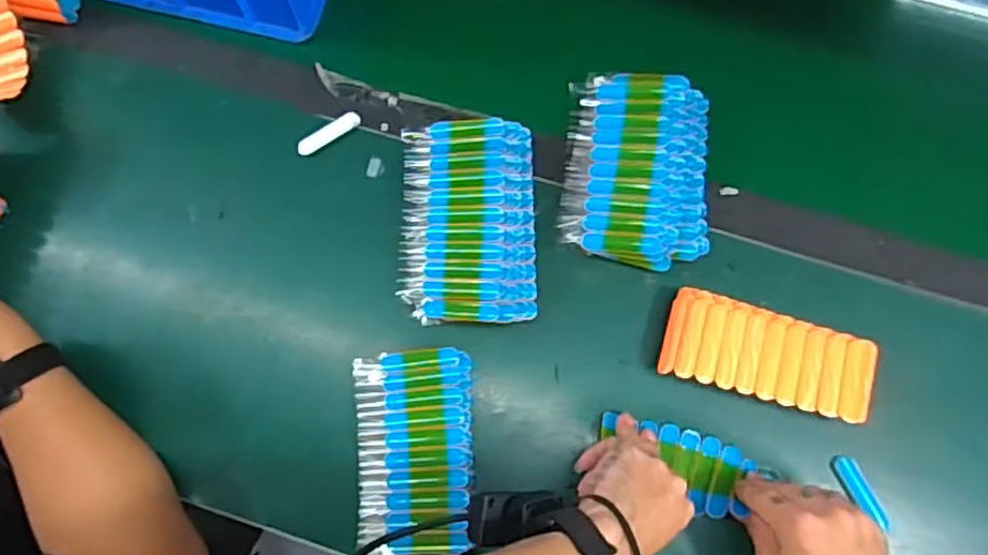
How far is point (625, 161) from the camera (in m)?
0.586
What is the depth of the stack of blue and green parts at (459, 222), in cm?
59.7
